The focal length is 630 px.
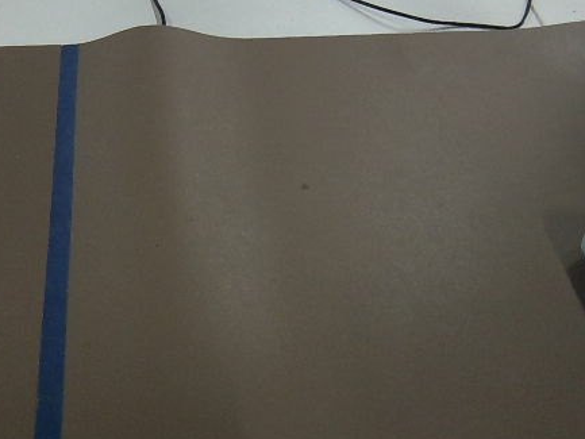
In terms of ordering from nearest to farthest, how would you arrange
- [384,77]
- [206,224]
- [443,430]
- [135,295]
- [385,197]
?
[443,430]
[135,295]
[206,224]
[385,197]
[384,77]

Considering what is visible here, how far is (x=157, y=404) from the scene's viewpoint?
9.96 inches

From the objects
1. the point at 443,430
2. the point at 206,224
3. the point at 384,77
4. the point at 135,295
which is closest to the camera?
the point at 443,430

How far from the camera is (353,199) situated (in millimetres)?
322

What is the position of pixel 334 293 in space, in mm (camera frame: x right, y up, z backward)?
(19, -34, -290)

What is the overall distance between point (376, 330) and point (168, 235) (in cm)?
10.6

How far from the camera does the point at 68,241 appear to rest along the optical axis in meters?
0.29

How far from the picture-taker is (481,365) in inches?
10.91

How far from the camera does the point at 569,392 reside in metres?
0.27

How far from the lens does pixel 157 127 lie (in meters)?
0.34

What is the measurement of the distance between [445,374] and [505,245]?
0.08 meters

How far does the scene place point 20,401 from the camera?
0.25m

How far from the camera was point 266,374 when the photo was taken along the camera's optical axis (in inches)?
10.42

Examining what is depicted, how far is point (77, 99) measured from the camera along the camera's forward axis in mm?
341

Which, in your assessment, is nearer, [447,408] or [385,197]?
[447,408]

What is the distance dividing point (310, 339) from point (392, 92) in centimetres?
16.6

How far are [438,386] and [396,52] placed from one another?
0.698ft

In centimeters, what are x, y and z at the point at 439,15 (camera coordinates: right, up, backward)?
(13.8, 19.1, -58.7)

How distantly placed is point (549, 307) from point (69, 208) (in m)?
0.23

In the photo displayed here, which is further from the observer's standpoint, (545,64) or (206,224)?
(545,64)

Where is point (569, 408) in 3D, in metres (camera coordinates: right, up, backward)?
(0.118, -0.081, -0.270)

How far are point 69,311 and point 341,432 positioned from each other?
0.13m

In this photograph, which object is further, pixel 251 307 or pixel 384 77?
pixel 384 77
